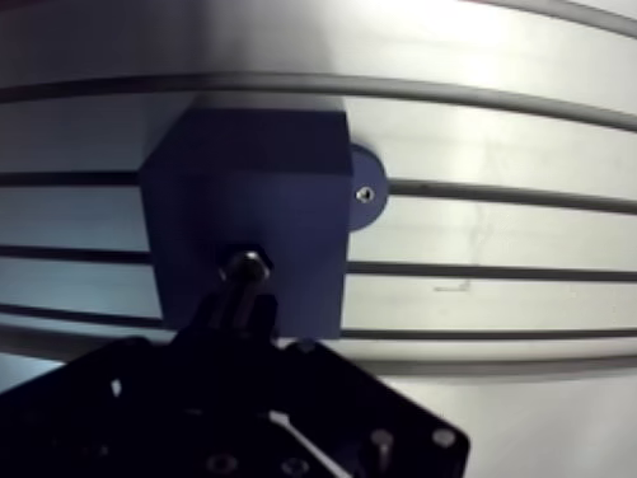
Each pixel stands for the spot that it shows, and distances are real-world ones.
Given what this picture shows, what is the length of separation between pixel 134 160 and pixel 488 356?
0.248 m

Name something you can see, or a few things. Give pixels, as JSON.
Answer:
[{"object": "screw", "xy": [364, 195]}]

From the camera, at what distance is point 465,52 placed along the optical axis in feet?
0.657

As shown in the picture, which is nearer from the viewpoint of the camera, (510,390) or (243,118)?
(243,118)

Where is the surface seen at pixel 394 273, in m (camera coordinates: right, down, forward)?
(0.042, 0.019, 0.269)

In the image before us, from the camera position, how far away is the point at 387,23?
19.5 cm

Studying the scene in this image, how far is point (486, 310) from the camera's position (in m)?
0.281

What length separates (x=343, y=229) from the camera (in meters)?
0.169

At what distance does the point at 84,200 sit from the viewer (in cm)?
24.4

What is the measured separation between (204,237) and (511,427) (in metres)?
0.285

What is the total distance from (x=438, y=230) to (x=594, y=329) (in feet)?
0.493

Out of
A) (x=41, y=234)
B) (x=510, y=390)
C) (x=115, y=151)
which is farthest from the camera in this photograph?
(x=510, y=390)

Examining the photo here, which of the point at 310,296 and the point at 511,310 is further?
the point at 511,310

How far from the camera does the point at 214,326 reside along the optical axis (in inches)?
5.64

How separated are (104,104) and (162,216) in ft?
0.295

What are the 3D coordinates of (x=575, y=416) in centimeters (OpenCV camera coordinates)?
(20.2, 13.9, 32.6)

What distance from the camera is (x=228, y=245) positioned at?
0.172 metres

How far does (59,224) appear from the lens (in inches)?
9.91
